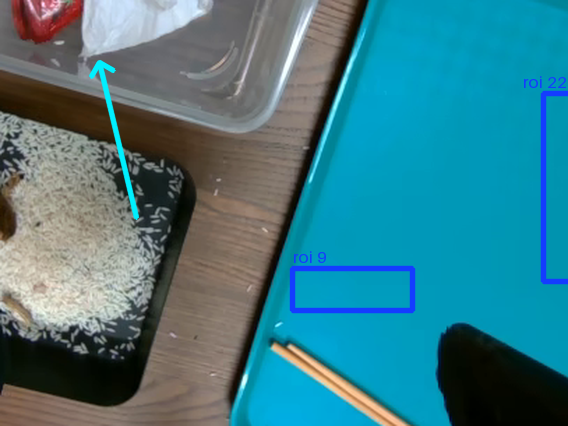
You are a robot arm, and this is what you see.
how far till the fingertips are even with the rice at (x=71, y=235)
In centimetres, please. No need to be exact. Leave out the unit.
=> 21
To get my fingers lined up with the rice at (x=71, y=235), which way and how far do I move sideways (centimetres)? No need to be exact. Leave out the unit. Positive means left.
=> +11
